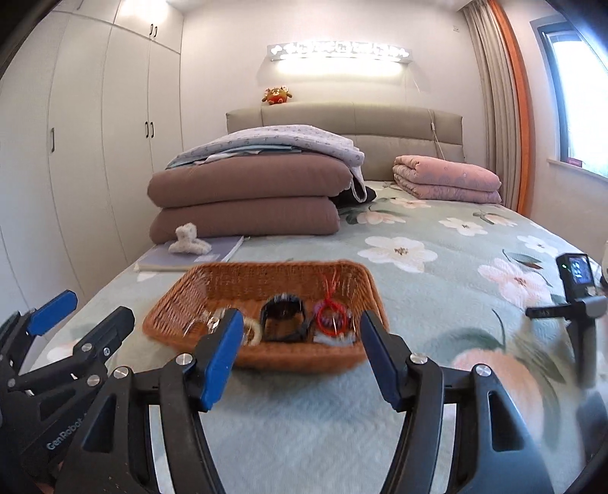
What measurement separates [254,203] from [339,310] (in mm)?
439

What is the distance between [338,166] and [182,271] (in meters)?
0.495

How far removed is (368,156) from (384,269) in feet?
4.322

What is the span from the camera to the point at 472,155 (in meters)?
1.575

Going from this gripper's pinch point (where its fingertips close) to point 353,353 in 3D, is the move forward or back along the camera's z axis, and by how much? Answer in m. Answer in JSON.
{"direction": "forward", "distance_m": 0.065}

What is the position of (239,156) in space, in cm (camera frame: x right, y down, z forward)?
(-19.1, -29.0, 64.4)

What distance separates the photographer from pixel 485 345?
0.235 meters

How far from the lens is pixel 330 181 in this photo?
626 mm

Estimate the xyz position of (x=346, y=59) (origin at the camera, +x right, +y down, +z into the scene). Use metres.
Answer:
(0.353, -1.576, 1.391)

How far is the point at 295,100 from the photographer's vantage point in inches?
62.09

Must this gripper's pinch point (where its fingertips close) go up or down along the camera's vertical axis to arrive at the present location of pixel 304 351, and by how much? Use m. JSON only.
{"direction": "down", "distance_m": 0.053}

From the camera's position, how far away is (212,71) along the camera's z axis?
1.474m

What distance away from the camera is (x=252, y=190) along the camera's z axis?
2.043ft

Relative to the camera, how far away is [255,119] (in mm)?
1496

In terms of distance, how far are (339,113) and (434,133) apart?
77.0 centimetres

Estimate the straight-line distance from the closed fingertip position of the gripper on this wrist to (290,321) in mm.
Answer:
184

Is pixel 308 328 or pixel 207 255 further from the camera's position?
pixel 207 255

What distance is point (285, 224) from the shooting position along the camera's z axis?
640mm

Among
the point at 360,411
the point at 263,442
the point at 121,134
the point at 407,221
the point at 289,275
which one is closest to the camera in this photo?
the point at 263,442

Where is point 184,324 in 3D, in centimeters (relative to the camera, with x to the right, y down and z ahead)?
(-17.2, 10.4, 29.8)

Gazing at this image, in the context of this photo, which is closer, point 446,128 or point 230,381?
point 230,381

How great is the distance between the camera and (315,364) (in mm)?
217

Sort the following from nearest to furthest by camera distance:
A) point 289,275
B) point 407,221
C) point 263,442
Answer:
1. point 263,442
2. point 289,275
3. point 407,221

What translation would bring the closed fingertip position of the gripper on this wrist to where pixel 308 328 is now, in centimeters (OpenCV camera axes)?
(0.5, 5.4, 13.8)

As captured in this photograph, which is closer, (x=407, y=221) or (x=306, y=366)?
(x=306, y=366)

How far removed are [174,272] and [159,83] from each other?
1802mm

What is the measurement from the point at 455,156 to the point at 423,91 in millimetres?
632
